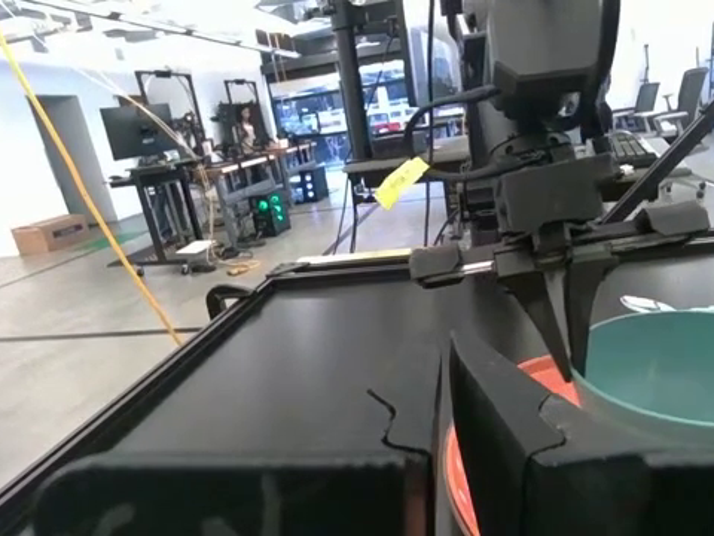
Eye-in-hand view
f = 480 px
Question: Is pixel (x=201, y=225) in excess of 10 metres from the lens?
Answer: No

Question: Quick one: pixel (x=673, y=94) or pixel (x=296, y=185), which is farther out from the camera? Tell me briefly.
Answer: The farther one is pixel (x=296, y=185).

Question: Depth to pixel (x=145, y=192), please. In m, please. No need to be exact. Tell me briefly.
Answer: It's roughly 4.9 metres from the lens.

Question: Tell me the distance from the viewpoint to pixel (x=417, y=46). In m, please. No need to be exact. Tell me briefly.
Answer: Pixel (x=417, y=46) sits about 1.1 metres away.

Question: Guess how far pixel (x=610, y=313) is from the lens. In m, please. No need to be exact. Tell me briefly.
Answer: It's 0.5 metres away.

